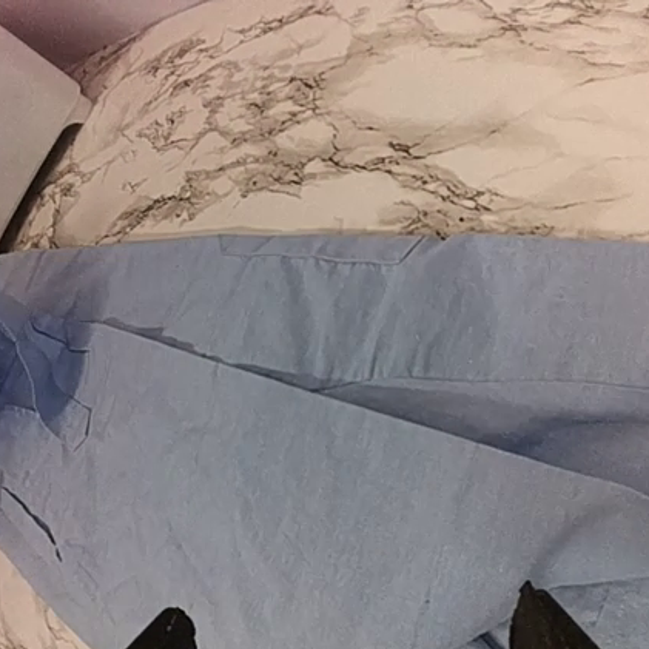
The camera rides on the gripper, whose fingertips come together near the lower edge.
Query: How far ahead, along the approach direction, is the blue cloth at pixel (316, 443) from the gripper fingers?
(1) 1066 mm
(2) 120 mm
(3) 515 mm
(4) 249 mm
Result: 2
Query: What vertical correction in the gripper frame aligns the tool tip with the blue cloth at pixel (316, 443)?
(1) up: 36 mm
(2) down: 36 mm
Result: 2
